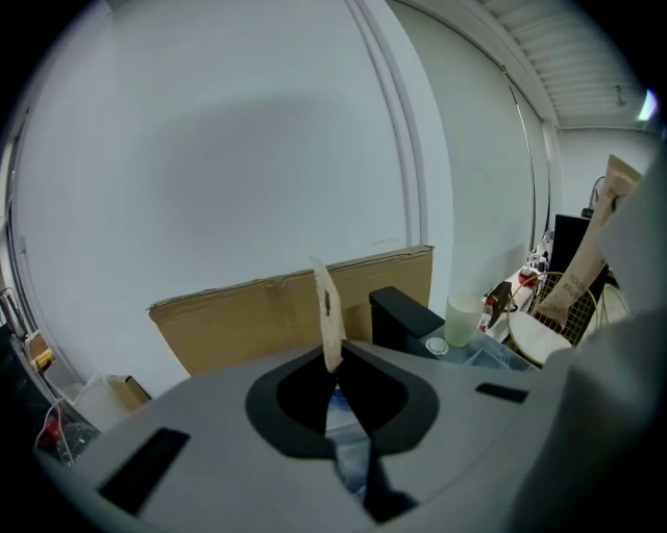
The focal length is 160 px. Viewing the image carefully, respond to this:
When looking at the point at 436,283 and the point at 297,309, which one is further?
the point at 436,283

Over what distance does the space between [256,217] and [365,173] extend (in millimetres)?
210

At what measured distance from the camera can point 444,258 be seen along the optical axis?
0.328 metres

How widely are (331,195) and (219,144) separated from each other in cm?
21.9

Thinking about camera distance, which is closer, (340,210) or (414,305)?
(414,305)

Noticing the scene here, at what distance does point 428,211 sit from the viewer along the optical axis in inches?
11.37

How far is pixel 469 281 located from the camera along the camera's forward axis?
25.19 inches

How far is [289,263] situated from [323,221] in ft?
0.322

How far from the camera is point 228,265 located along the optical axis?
0.249m

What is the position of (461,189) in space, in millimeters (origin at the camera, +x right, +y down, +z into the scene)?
(508, -304, 494)

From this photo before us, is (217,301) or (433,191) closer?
(217,301)

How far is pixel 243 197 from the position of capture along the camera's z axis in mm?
228

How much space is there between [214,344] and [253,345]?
86 mm

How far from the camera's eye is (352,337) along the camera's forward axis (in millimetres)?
307

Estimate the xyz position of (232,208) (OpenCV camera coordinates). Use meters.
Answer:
(-0.169, -0.095, 0.228)

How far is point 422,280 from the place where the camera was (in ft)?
1.004

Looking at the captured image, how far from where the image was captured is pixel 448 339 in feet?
0.896

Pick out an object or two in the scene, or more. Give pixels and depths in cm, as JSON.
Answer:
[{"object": "pale translucent cup", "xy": [461, 319], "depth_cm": 24.0}, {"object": "black block", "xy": [401, 311], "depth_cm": 17.0}]
